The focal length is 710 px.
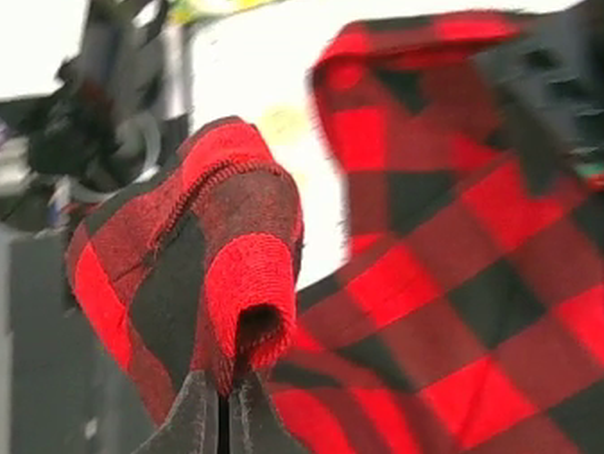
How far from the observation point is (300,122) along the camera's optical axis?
0.455 m

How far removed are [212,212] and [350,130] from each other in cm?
25.9

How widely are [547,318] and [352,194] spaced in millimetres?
124

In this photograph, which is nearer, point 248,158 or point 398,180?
point 248,158

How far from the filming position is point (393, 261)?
39.6 centimetres

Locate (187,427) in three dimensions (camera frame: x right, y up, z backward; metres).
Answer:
(-0.018, -0.031, -0.104)

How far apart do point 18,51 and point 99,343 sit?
0.634 feet

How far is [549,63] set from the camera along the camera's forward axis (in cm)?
28.1

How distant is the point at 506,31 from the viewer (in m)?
0.419

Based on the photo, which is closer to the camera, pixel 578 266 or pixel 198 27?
pixel 578 266

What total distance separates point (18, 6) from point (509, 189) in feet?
0.854

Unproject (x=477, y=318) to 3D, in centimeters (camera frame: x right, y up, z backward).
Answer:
(9.2, -4.9, -37.8)

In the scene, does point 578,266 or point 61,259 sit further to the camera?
point 61,259

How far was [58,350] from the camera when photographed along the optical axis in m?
0.425

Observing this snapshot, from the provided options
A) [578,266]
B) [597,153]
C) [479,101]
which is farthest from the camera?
[479,101]

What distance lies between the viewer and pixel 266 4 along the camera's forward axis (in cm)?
48.9

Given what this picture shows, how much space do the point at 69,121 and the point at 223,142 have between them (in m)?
0.176

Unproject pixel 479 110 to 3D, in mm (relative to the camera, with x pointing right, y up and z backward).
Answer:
(101, 66, -425)

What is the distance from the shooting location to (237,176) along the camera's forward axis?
171 mm

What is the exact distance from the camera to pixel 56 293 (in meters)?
0.439

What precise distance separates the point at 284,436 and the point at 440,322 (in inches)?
11.36

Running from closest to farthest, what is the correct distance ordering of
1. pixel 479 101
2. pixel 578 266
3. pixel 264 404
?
1. pixel 264 404
2. pixel 578 266
3. pixel 479 101

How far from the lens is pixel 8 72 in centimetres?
30.9
